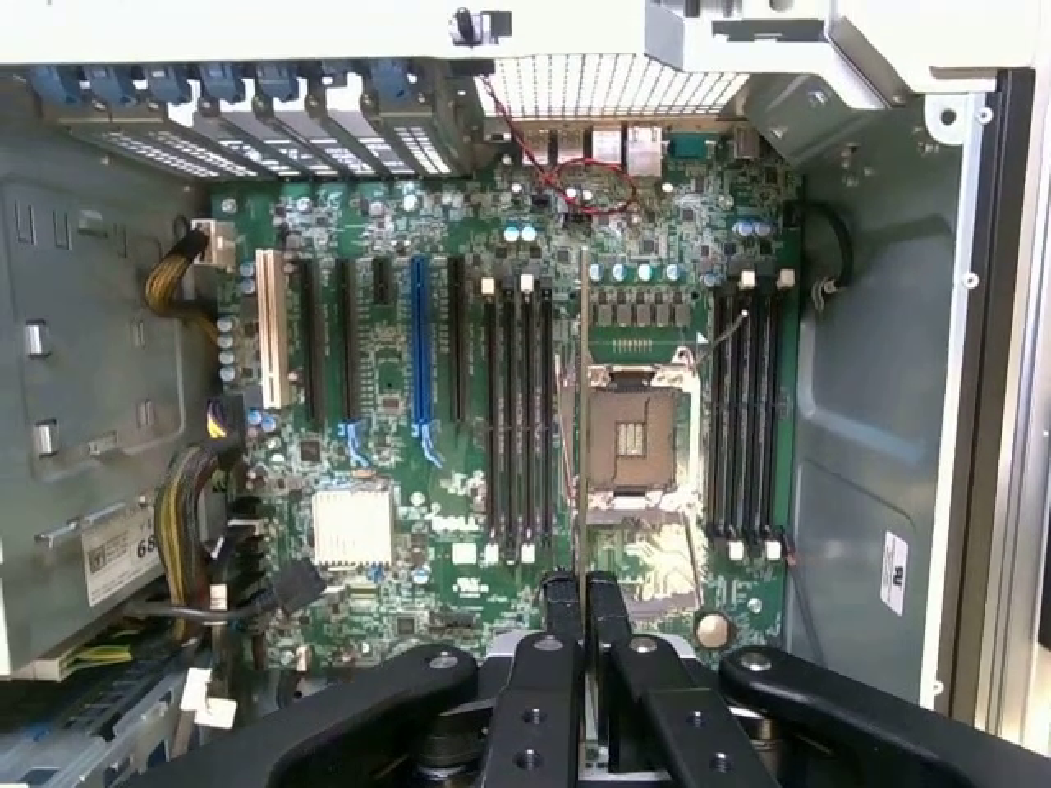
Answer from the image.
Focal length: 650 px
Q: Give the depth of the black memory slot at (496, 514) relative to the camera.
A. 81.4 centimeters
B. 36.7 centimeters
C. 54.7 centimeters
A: B
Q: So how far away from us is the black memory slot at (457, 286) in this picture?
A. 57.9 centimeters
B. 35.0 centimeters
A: B
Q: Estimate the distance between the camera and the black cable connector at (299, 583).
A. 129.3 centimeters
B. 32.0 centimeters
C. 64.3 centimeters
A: B
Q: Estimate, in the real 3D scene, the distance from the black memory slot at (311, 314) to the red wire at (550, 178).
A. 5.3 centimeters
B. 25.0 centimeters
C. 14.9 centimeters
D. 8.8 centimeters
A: C
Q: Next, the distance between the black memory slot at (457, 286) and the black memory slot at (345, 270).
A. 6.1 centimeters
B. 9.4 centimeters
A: A
